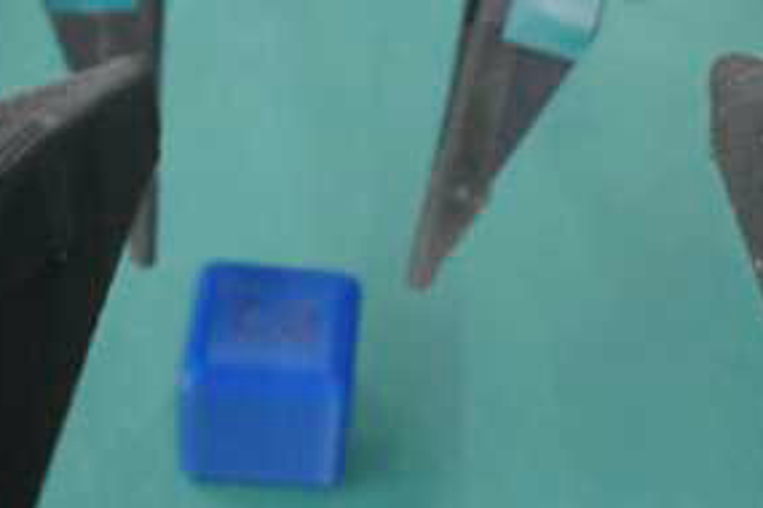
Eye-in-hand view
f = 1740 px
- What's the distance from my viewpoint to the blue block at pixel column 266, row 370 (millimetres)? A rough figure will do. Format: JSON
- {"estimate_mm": 392}
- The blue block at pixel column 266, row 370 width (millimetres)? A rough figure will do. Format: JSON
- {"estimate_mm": 39}
